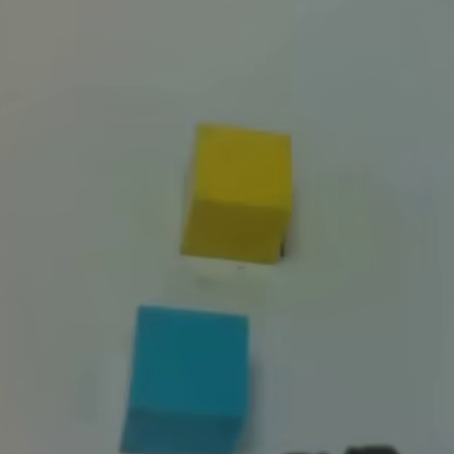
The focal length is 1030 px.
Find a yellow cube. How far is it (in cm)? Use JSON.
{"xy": [242, 171], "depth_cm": 41.2}
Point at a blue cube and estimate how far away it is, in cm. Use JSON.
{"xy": [188, 370], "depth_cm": 35.6}
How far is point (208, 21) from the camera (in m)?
0.522
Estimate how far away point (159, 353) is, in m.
0.357
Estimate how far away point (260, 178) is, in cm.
41.2
